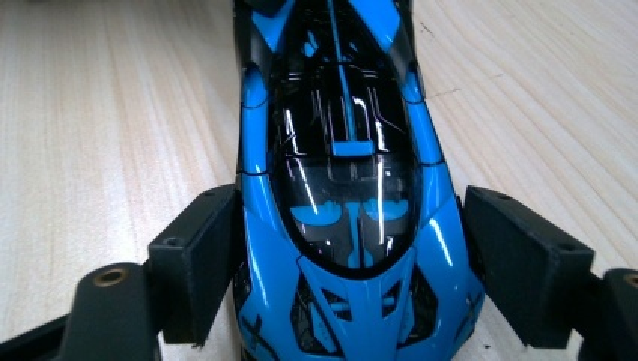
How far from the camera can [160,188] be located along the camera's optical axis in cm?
12.0

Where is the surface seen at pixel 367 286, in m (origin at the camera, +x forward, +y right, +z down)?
(0.072, 0.011, 0.024)

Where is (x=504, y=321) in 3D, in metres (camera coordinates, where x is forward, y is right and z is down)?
(0.104, 0.060, 0.045)

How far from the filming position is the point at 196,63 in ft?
0.50

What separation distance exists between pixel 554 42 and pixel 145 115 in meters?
0.21

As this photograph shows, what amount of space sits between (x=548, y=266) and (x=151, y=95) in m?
0.15

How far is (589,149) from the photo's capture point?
141 mm

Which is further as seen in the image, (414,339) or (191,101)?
(191,101)

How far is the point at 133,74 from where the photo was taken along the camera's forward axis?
14.7cm

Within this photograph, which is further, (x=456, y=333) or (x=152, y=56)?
(x=152, y=56)

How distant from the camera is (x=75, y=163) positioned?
12.4 centimetres

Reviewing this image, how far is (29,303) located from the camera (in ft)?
0.33

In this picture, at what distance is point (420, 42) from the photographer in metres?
0.17

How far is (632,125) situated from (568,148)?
1.53 inches

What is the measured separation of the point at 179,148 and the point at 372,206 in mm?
86

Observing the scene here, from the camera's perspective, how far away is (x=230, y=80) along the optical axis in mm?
149

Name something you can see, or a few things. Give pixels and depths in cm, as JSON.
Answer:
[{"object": "car", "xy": [351, 188], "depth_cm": 8.3}]

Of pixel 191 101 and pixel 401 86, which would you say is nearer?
pixel 401 86
